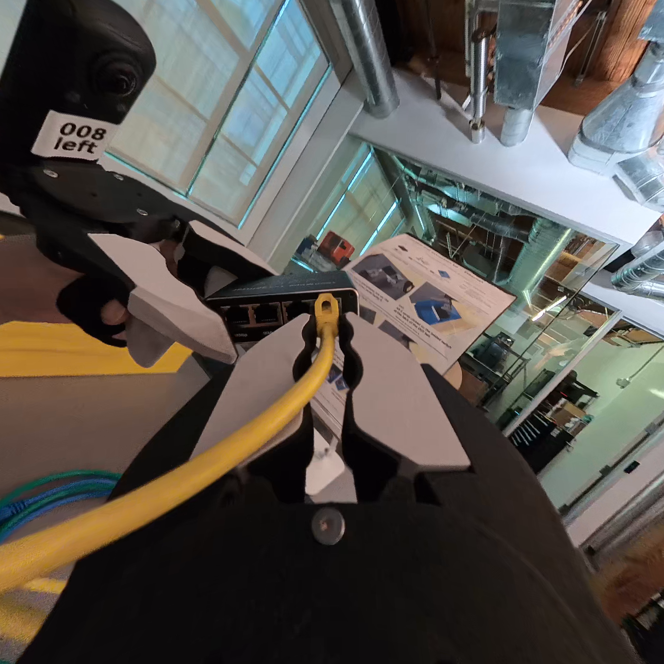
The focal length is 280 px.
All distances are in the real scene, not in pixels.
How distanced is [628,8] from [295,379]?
3338 millimetres

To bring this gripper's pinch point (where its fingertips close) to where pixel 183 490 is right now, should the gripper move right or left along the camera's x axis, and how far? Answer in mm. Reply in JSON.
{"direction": "left", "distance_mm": 28}

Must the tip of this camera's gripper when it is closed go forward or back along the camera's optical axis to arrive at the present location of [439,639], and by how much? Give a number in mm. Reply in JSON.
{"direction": "back", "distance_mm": 107}

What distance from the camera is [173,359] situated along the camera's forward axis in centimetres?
51.5

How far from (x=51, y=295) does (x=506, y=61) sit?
2.739 metres

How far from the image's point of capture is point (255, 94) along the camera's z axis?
2730mm

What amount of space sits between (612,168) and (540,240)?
5.496ft

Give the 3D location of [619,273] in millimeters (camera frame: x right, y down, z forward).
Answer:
(2654, -545, 2574)

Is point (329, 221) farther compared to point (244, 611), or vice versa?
point (329, 221)

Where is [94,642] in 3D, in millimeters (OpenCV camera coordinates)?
(-33, 43, 38)

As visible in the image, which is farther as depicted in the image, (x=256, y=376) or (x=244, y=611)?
(x=256, y=376)

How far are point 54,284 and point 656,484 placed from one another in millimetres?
5098

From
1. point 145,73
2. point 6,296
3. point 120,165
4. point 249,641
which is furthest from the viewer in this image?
point 120,165

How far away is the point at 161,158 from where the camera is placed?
250.0 centimetres

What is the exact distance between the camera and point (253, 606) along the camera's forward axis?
41 millimetres

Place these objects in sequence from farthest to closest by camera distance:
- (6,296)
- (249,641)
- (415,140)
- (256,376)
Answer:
(415,140) → (6,296) → (256,376) → (249,641)

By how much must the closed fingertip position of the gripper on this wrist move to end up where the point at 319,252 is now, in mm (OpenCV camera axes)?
(-198, -1221, 4147)

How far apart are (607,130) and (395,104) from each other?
6.313ft

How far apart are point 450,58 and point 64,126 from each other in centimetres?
400.0

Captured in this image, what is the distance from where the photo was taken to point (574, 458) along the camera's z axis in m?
3.581

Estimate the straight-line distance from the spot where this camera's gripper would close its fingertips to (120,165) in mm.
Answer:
3065

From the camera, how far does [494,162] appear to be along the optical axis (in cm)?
252.7

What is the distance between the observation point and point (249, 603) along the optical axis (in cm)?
4.1

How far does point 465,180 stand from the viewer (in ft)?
8.696

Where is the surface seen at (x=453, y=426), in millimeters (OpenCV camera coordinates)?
(32, 25, 73)

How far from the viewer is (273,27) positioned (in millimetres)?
2510

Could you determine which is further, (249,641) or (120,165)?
(120,165)
